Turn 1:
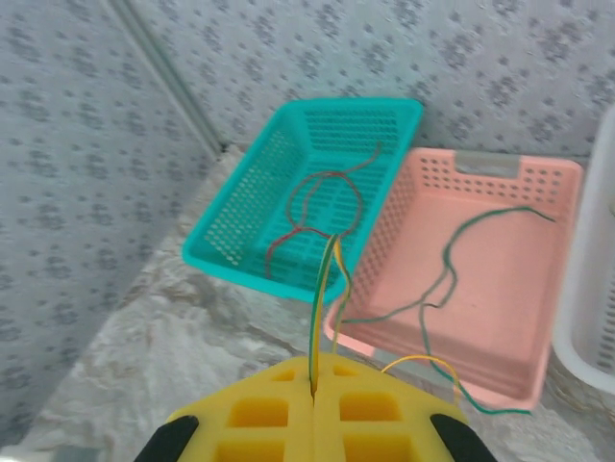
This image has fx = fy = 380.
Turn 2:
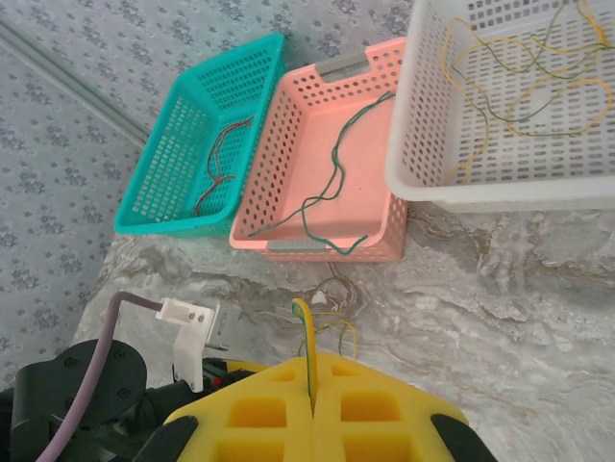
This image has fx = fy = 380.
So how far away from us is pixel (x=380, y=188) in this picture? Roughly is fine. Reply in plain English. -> The depth of pixel (x=380, y=188) is 49 centimetres.
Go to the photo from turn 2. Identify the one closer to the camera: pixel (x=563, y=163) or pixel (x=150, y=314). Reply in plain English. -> Pixel (x=563, y=163) and pixel (x=150, y=314) differ in depth, and the closer of them is pixel (x=563, y=163).
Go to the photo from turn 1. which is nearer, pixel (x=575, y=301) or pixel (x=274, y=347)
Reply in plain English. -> Measured from the camera, the closer of pixel (x=575, y=301) and pixel (x=274, y=347) is pixel (x=575, y=301).
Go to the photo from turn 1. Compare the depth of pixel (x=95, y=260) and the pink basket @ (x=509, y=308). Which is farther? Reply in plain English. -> Between pixel (x=95, y=260) and the pink basket @ (x=509, y=308), the greater distance from the camera belongs to pixel (x=95, y=260).
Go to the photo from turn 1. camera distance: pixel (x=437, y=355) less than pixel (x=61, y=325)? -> yes
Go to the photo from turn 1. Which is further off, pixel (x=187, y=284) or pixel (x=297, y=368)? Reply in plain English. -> When pixel (x=187, y=284) and pixel (x=297, y=368) are compared by camera distance, the farther is pixel (x=187, y=284).
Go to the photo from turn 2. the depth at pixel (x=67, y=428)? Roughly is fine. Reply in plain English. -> As far as I can tell, pixel (x=67, y=428) is 20 centimetres from the camera.
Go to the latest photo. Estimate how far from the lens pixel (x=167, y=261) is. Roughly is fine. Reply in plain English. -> Seen from the camera, pixel (x=167, y=261) lies at a depth of 66 centimetres.
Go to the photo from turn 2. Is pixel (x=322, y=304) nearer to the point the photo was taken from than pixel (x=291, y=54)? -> yes
